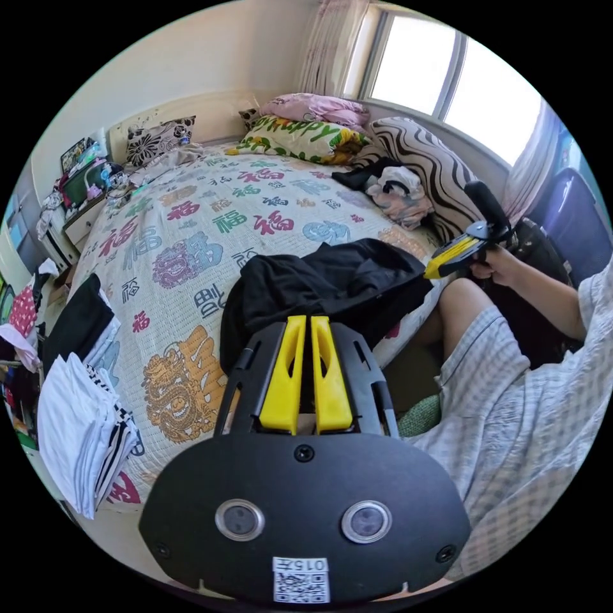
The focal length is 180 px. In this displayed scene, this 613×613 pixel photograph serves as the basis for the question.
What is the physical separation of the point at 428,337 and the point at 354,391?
0.607 m

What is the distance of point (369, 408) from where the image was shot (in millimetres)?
63

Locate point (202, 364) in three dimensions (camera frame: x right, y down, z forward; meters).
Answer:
(-0.182, 0.087, 0.267)

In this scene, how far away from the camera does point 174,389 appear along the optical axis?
0.773 ft

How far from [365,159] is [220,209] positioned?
3.144ft

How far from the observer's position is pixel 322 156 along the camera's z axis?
2.669 ft

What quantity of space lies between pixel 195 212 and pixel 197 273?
1.005 ft

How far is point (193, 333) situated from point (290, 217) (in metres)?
0.409

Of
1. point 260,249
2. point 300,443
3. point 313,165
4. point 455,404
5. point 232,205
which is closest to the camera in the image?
point 300,443

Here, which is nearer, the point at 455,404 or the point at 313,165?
the point at 455,404

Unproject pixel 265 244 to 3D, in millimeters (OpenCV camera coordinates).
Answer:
(-107, -170, 418)

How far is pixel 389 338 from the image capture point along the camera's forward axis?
1.181 ft

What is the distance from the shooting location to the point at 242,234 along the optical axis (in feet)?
1.412

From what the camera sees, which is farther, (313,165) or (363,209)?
(313,165)

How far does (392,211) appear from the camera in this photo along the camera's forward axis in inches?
23.60

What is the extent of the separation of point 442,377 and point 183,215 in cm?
86.2

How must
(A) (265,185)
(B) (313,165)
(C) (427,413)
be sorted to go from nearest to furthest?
1. (C) (427,413)
2. (A) (265,185)
3. (B) (313,165)

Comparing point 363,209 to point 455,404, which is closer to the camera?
point 455,404

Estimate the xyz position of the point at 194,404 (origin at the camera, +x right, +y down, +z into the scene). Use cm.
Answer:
(-18.5, 14.7, 23.3)

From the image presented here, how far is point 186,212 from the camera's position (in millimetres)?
472

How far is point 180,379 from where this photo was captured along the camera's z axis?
246mm

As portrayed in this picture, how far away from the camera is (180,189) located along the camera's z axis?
0.572m

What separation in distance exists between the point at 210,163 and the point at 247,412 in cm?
130.2
